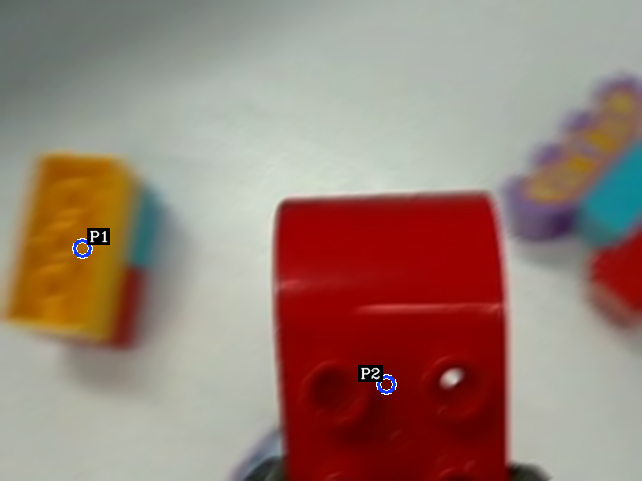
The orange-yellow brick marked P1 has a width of 0.03 m.
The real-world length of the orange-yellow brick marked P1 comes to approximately 0.06 m.
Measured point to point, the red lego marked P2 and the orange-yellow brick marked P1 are 0.23 m apart.
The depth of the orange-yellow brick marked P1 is 0.32 m.
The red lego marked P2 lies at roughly 0.12 m from the camera.
